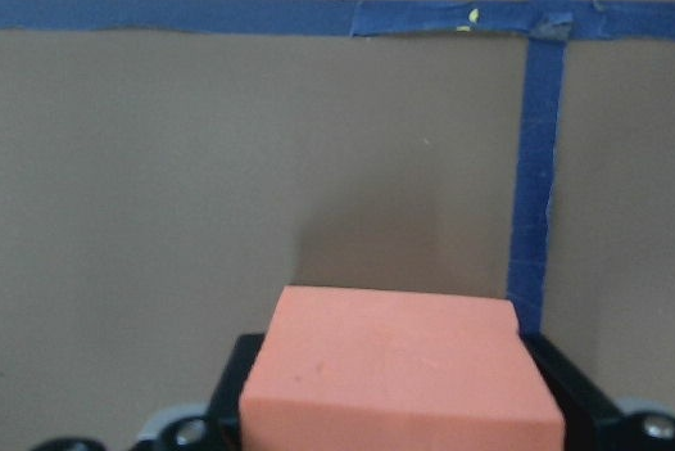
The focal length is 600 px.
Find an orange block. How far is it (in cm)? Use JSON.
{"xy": [365, 370], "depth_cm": 12.5}
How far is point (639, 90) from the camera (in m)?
0.15
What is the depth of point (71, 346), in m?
0.18
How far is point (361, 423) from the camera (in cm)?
11.3
